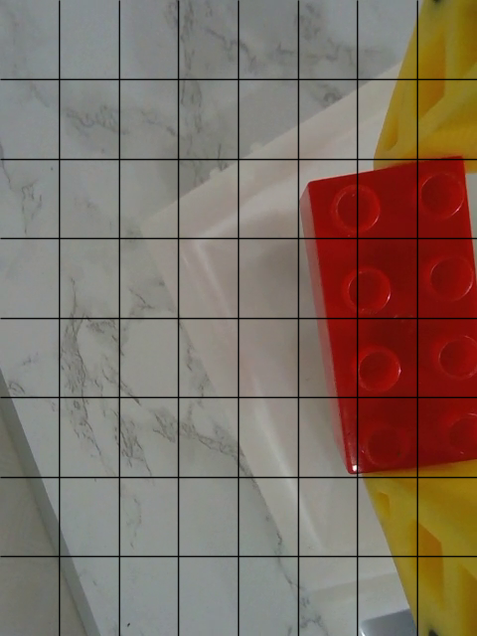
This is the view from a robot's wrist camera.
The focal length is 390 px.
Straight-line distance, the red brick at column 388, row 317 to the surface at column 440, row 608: 50 mm.
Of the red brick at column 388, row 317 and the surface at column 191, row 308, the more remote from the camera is the surface at column 191, row 308.
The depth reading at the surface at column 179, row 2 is 194 mm.
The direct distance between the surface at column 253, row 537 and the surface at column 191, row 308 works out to 144 mm.
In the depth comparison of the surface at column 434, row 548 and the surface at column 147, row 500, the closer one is the surface at column 434, row 548.
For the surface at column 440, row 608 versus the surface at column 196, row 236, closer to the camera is the surface at column 440, row 608.
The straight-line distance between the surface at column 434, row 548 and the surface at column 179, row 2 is 244 mm.
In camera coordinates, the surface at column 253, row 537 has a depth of 200 mm.
